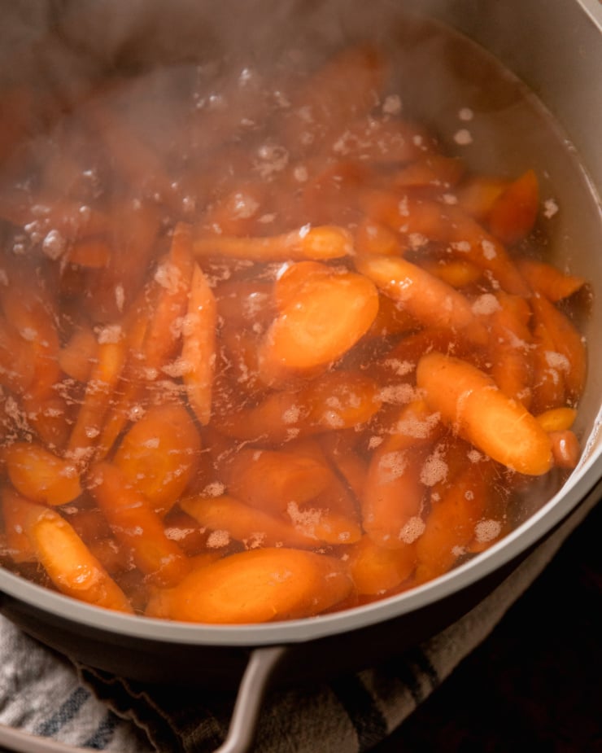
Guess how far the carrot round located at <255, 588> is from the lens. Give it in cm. The camera is 41 cm from the carrot round located at <255, 588>.
